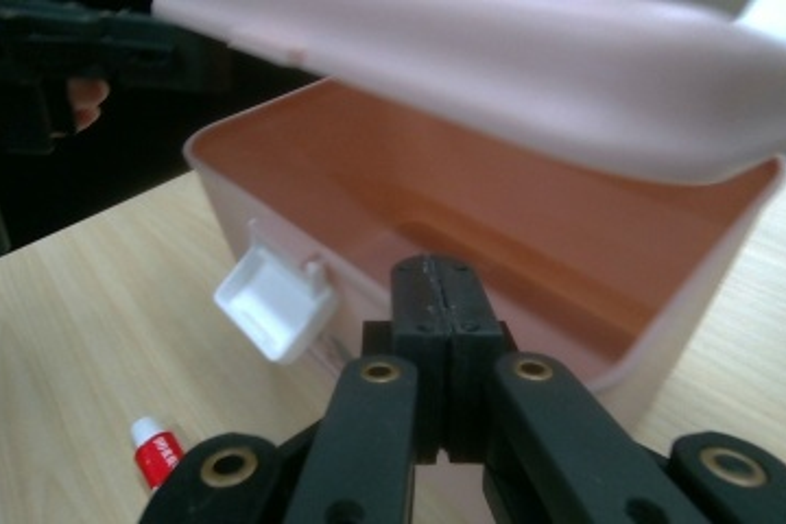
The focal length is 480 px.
Looking at the white latch, how wide is it (cm)? No need to be exact. Reply in plain English. I'd estimate 3 cm.
How long would a straight line from the tube near (x=156, y=453) to the white latch near (x=276, y=300) be (cm)? No need to be exact. Reply in plain English. Roughly 12 cm in a straight line.
Is the tube farther from the camera than the white latch, or is it the other way around? Reply in plain English. It's the tube.
